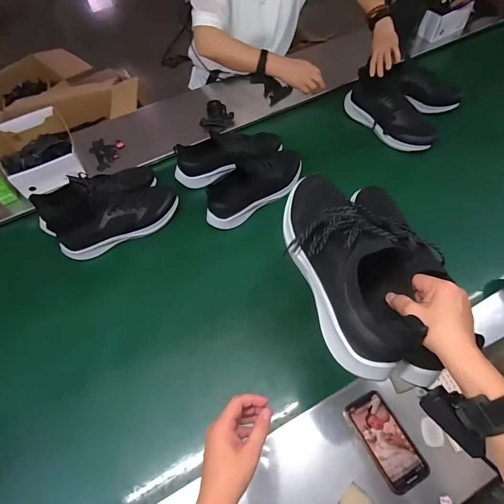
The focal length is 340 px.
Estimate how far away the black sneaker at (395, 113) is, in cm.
100.6
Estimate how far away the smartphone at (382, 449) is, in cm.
61.0
